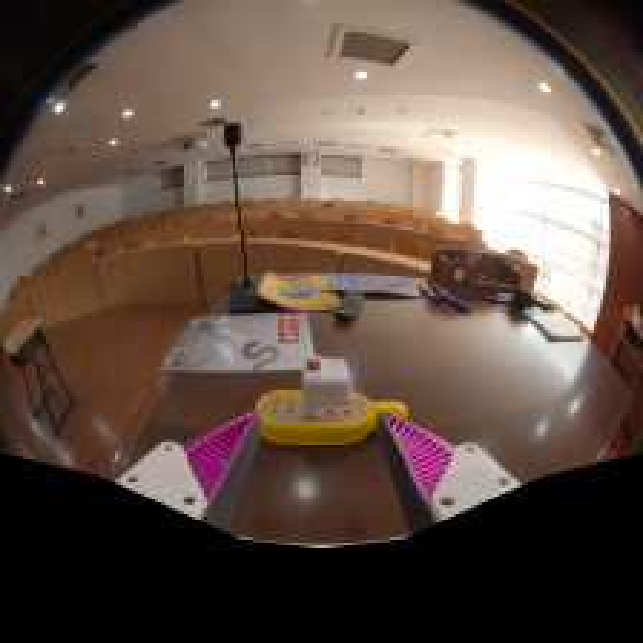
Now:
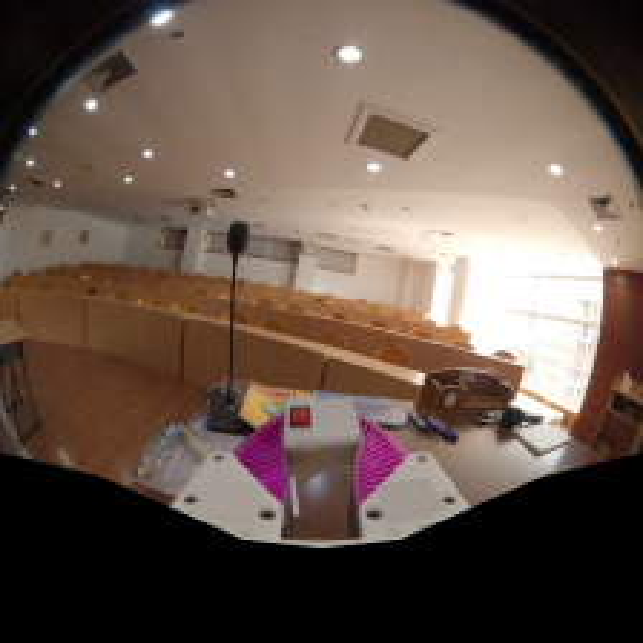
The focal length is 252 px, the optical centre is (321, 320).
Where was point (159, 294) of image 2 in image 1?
[167, 232]
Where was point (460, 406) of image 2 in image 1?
[470, 283]
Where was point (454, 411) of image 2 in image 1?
[465, 288]
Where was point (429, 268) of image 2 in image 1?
[435, 168]
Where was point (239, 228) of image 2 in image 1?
[233, 127]
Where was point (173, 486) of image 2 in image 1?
[201, 363]
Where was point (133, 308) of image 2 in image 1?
[144, 252]
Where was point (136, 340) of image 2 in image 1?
[152, 280]
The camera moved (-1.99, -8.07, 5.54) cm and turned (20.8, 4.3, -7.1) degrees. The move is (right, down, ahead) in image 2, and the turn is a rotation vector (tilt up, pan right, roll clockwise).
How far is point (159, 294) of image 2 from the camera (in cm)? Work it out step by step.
Match in image 1: (167, 232)
Lens distortion: too large to triangulate
Estimated depth ≈ 376.9 cm
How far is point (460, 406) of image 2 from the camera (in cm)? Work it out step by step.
Match in image 1: (470, 283)
Lens distortion: too large to triangulate
Estimated depth ≈ 73.6 cm
